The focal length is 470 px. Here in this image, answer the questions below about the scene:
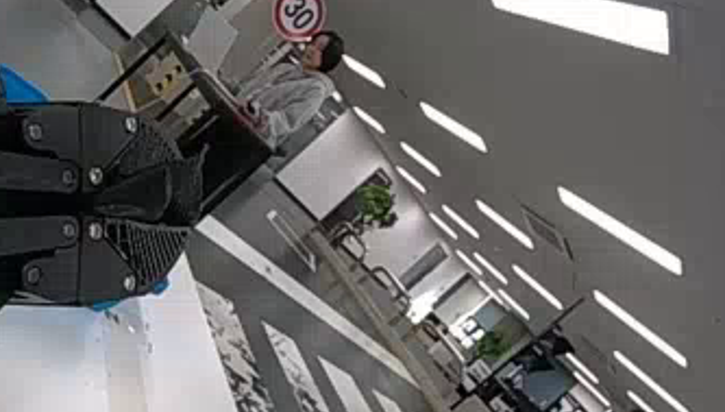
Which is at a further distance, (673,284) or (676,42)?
(673,284)

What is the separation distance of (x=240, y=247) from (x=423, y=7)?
2.787 m

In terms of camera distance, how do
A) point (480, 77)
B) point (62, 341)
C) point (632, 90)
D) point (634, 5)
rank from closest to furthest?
point (62, 341), point (634, 5), point (632, 90), point (480, 77)

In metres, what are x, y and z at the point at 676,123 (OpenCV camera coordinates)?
(1.779, -0.472, 2.768)

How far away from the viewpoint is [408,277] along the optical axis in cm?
812.0

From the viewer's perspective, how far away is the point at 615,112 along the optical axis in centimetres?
316.0

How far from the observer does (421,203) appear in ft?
27.541

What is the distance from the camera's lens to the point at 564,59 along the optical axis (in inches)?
125.76

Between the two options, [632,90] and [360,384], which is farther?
[360,384]

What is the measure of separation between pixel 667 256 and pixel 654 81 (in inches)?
73.82

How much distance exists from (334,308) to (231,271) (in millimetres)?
2382

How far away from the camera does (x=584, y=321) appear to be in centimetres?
756.5

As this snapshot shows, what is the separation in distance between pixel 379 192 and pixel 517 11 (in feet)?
17.466

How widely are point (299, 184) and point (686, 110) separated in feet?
19.942

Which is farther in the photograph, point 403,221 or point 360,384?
point 403,221

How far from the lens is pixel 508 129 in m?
4.698

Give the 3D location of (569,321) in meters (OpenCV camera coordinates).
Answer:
(3.312, 1.857, 7.789)

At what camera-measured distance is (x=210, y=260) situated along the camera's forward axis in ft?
11.368

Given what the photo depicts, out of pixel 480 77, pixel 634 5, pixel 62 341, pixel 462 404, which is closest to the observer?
pixel 62 341

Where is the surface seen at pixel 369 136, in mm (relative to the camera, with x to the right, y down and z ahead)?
(100, -1201, 8153)

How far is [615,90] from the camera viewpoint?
2.994m

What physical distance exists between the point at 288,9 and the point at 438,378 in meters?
5.801

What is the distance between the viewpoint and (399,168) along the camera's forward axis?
8373 millimetres
